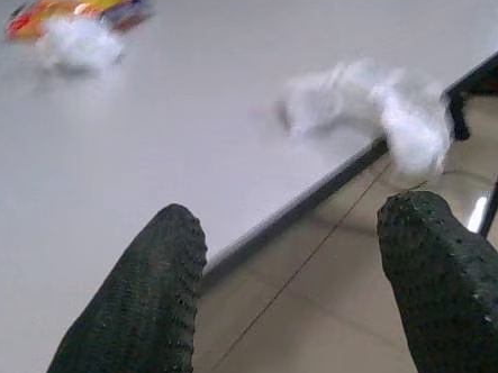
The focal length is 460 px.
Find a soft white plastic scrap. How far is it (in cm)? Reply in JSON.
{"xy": [396, 103], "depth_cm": 28.5}
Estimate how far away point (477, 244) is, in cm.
7.5
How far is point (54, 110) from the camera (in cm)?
33.8
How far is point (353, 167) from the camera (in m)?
0.29
